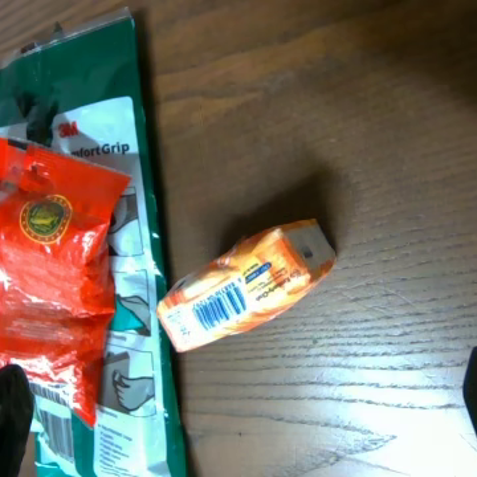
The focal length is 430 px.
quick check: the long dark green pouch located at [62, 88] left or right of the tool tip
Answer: Left.
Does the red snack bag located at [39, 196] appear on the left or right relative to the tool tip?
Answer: Left.
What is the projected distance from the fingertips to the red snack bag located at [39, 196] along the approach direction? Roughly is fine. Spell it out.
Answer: Fourteen centimetres.
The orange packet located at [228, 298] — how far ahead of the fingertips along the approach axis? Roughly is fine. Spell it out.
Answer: Eight centimetres.
